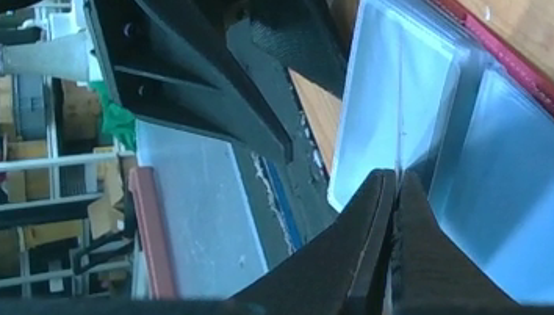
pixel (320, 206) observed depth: 35.3 centimetres
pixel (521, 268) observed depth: 18.0 centimetres
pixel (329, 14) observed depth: 28.7 centimetres
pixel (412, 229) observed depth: 10.4 centimetres
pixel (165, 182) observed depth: 82.3 centimetres
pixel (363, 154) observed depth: 25.6 centimetres
